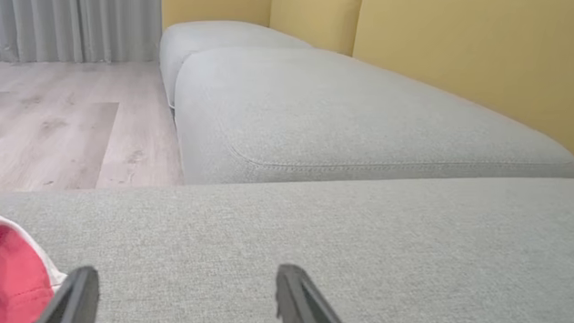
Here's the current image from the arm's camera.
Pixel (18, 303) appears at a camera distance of 18.8 cm.
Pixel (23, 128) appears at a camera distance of 174.5 cm.
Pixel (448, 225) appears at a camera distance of 37.0 cm.
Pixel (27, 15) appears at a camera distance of 322.7 cm.
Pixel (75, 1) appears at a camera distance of 330.6 cm.
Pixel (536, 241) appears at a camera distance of 35.6 cm.
